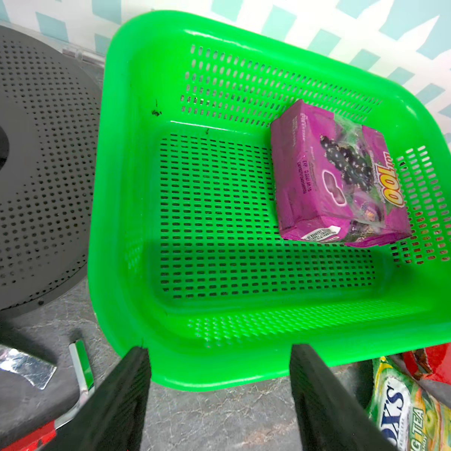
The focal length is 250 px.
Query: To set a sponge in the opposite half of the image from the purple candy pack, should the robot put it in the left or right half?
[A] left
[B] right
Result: A
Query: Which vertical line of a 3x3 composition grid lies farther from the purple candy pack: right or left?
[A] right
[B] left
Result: B
